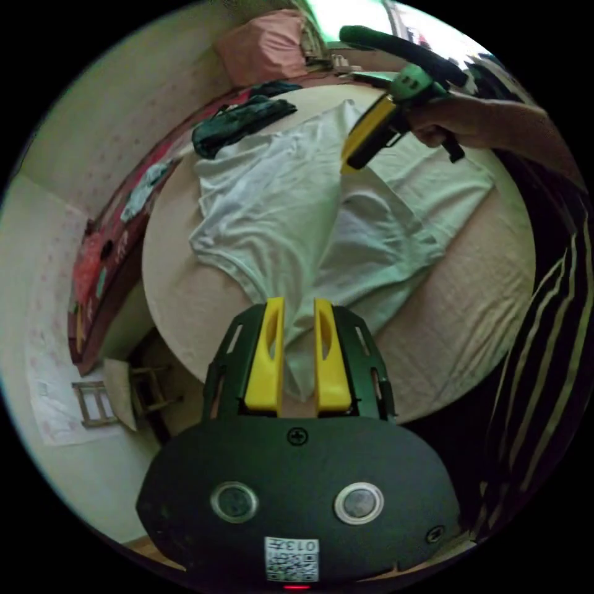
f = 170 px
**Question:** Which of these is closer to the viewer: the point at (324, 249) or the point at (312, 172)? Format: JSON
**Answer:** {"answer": "point at (324, 249)"}

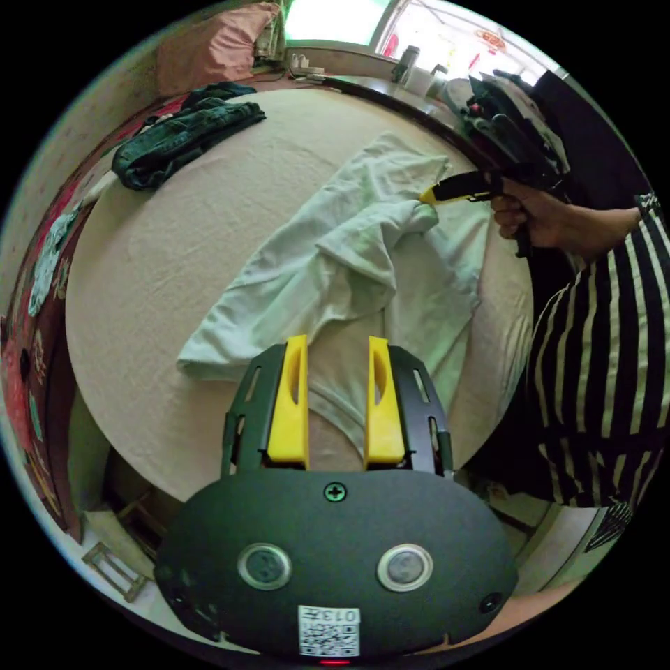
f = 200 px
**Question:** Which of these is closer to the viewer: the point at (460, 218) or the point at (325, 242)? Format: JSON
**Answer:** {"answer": "point at (325, 242)"}

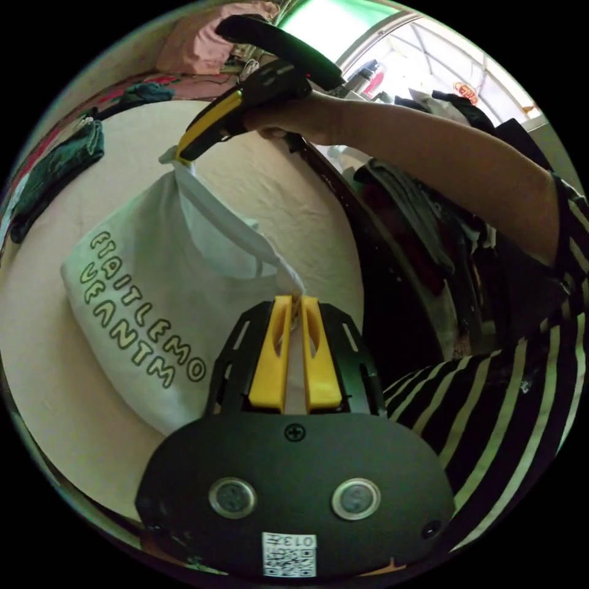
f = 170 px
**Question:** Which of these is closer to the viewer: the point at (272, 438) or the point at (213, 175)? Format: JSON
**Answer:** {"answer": "point at (272, 438)"}

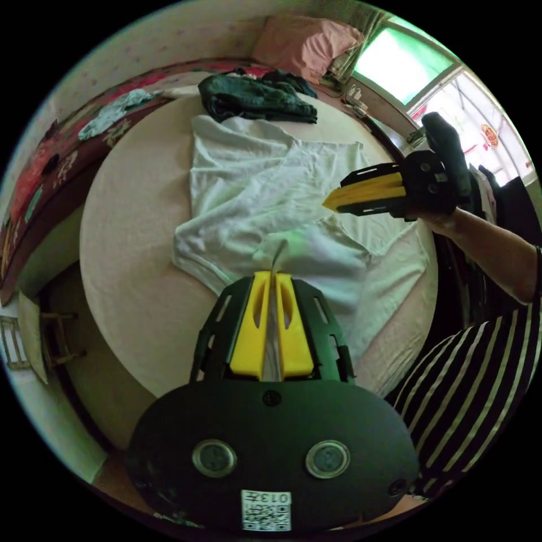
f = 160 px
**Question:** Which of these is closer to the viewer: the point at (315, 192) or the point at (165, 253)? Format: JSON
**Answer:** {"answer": "point at (165, 253)"}

